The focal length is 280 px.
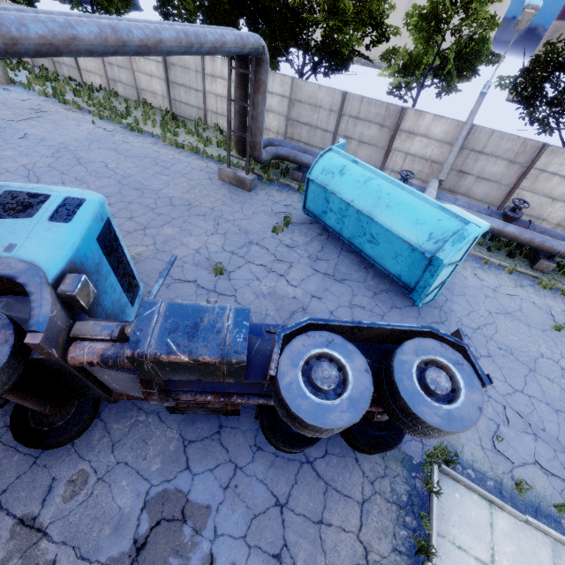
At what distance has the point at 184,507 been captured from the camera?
4.60 m

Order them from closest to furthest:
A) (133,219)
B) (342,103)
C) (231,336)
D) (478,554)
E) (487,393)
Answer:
(231,336), (478,554), (487,393), (133,219), (342,103)

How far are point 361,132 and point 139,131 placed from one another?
12000 mm

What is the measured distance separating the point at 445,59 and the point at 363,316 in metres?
16.2

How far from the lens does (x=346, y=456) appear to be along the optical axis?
548 cm

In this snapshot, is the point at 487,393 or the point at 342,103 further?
the point at 342,103

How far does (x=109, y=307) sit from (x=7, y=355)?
2.18 metres

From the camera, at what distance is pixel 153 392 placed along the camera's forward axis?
416 centimetres

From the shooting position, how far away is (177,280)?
8.20m

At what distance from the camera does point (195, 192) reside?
12039 millimetres

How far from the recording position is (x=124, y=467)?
4863 mm

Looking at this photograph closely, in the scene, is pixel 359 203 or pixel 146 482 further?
pixel 359 203

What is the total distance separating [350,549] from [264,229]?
9.00 m

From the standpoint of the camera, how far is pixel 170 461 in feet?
16.5

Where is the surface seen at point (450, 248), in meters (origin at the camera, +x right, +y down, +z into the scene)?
(4.19, -0.85, 7.04)

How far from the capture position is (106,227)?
5.70m

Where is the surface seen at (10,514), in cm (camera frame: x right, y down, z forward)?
(-410, 349, 426)

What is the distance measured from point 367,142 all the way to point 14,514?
665 inches

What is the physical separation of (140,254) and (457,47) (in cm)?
1975

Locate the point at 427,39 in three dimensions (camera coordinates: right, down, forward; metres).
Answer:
(8.20, -13.74, 15.96)

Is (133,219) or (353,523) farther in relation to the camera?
(133,219)

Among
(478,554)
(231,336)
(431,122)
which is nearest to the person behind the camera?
(231,336)

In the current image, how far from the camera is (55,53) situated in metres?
5.04
